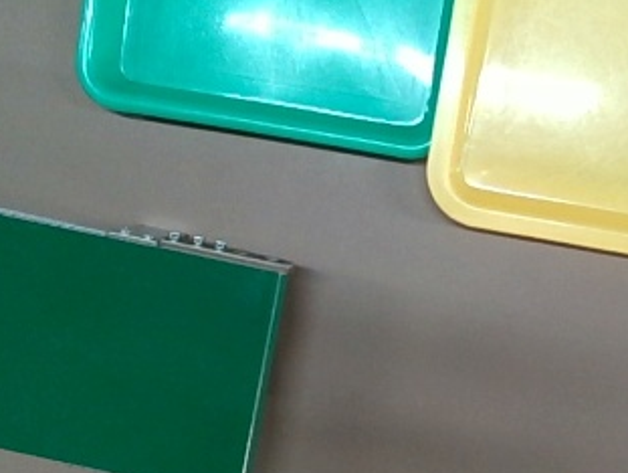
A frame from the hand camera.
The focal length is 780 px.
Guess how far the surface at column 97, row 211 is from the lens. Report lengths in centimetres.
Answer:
It's 56.9 cm away.
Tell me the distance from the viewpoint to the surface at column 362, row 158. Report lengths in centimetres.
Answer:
I'd estimate 53.8 cm.
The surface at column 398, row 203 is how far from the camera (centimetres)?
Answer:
53.6 cm or so.
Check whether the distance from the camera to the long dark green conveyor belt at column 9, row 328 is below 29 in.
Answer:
yes
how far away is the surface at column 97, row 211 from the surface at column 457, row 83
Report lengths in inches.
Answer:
~10.4 in
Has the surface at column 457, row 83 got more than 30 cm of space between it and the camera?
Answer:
yes
